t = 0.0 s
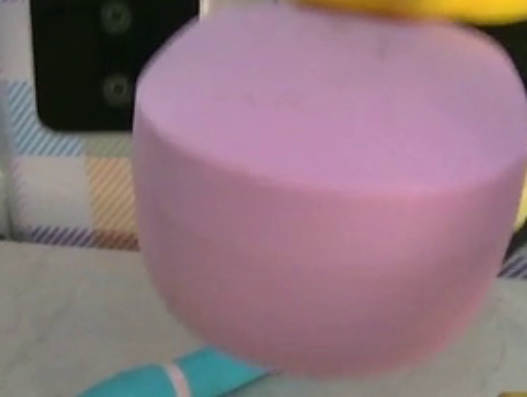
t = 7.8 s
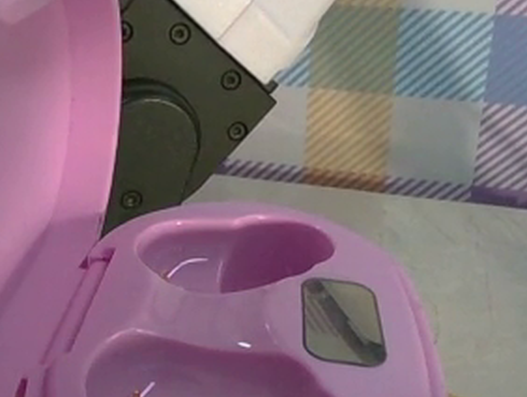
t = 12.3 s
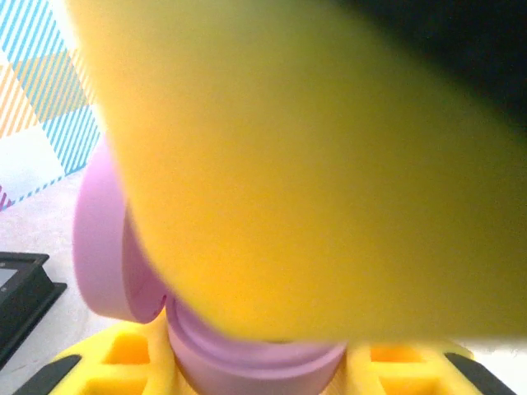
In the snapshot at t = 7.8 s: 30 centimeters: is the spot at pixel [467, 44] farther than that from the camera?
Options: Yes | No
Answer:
Yes
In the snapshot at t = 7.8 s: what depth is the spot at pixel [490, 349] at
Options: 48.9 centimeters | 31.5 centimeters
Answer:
48.9 centimeters
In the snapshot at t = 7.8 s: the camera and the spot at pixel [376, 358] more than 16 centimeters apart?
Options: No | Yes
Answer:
No
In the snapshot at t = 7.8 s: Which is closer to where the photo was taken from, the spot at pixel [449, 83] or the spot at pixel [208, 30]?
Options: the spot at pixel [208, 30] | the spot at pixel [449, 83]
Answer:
the spot at pixel [208, 30]
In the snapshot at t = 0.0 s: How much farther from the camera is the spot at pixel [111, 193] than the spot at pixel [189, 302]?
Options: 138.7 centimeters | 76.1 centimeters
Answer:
76.1 centimeters
